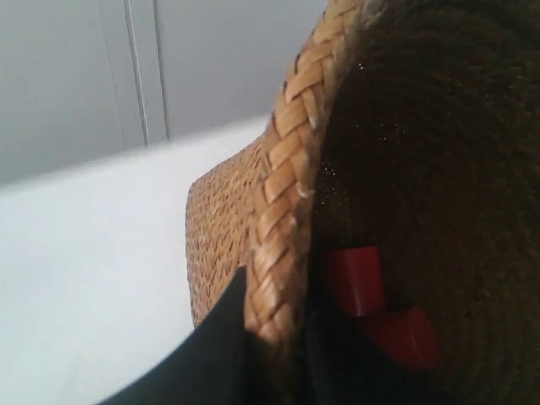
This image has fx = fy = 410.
### camera to the spot at <240, 83> distance pls
A) 0.830 metres
B) 1.246 metres
A

### What distance separates the spot at <110, 197> from the camera?
A) 0.673 metres
B) 0.344 metres
C) 2.578 metres
D) 1.318 metres
A

### How far off is the spot at <240, 83> from the spot at <123, 160>?
A) 0.177 metres
B) 0.274 metres
B

### How much further from the camera does the spot at <49, 174> appear to be than the spot at <97, 324>?
A) 1.891 metres
B) 0.179 metres
C) 0.861 metres
D) 0.392 metres
B

### Depth-wise, which is further back, the spot at <53, 391> or the spot at <124, 200>?
A) the spot at <124, 200>
B) the spot at <53, 391>
A

